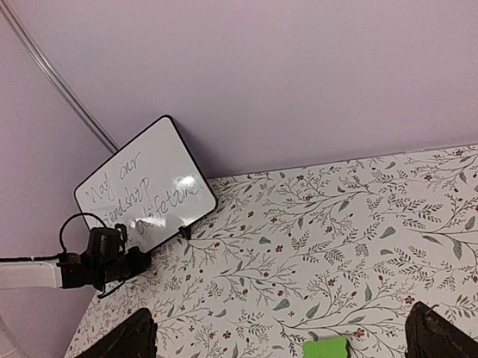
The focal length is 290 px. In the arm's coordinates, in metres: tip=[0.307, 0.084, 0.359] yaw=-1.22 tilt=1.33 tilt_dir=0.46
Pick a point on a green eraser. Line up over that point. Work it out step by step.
Green eraser: pixel (332, 349)
Going straight down, the gripper lands: below the picture
Offset right in the picture ≈ -0.075 m
Offset up in the picture ≈ 0.082 m
Picture right, in the arm's axes = (cos(yaw), sin(yaw)) = (cos(-1.22), sin(-1.22)) = (0.344, -0.939)
Picture up, in the arm's axes = (-sin(yaw), cos(yaw)) = (0.939, 0.344)
Move = offset right × picture right + offset up × picture up = -0.075 × (0.344, -0.939) + 0.082 × (0.939, 0.344) = (0.051, 0.099) m
Target = tip + move = (0.307, 0.084) + (0.051, 0.099) = (0.358, 0.183) m
Distance to move = √(0.051² + 0.099²) = 0.111 m
Lined up before moving (within 0.02 m)? 0.111 ≥ 0.02, so no
